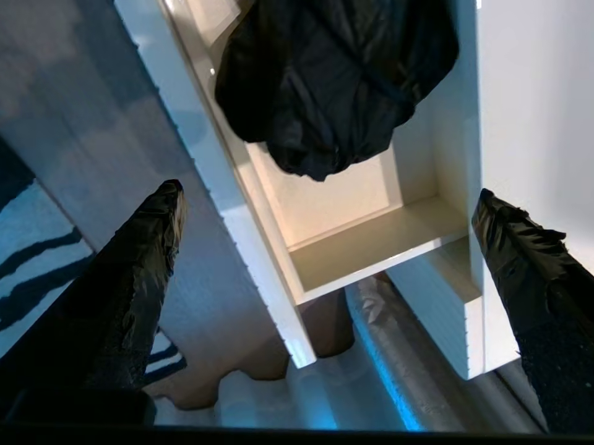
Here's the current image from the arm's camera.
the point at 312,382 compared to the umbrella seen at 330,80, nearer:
The umbrella seen at 330,80.
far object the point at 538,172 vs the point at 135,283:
The point at 538,172.
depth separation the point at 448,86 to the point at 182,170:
0.320 meters.
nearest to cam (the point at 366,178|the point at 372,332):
The point at 366,178.
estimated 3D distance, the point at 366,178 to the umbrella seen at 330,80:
0.164 meters.
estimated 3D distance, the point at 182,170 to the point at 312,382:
0.533 meters.
